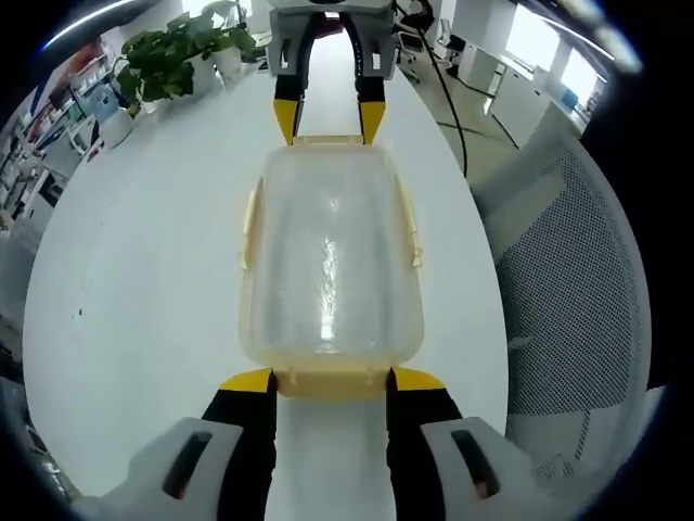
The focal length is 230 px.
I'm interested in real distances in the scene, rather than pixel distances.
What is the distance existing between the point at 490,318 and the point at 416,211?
0.469 ft

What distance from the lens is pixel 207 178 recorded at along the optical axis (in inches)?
10.45

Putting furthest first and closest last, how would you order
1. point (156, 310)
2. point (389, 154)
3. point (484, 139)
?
point (484, 139) > point (389, 154) > point (156, 310)

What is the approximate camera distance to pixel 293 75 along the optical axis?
136 millimetres

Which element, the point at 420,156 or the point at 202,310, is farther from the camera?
the point at 420,156

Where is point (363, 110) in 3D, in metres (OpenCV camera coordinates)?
(0.018, -0.124, 0.157)

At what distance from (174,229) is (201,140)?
0.19m

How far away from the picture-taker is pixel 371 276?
0.647 ft

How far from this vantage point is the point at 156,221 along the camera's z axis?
0.776 ft

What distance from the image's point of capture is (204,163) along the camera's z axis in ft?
0.92

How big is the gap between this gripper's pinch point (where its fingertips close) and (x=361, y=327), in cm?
5.6

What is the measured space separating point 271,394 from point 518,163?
12.97 inches

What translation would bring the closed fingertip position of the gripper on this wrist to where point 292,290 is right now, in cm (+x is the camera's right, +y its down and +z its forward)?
(-3.9, -2.7, 6.5)

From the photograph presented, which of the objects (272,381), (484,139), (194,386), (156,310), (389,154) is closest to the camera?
(272,381)

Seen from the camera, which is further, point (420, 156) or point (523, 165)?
point (420, 156)

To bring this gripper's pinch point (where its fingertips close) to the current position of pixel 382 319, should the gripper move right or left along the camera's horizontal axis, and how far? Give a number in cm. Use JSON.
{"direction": "right", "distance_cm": 3.6}

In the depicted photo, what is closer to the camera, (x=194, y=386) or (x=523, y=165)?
(x=194, y=386)

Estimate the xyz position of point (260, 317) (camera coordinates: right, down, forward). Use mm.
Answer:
(-67, 45, 179)

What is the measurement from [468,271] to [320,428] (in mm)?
210

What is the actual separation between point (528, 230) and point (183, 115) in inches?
27.33

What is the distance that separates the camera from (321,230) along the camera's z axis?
0.21m

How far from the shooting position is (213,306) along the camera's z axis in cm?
19.6

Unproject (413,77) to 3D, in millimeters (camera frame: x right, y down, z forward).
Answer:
(877, -2242, 2010)

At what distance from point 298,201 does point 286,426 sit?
0.21 meters

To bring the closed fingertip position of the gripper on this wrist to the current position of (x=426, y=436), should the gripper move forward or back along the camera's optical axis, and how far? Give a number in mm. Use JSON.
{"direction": "back", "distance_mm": 71}

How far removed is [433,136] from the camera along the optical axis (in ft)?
1.04

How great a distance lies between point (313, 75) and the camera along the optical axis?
41.8 centimetres
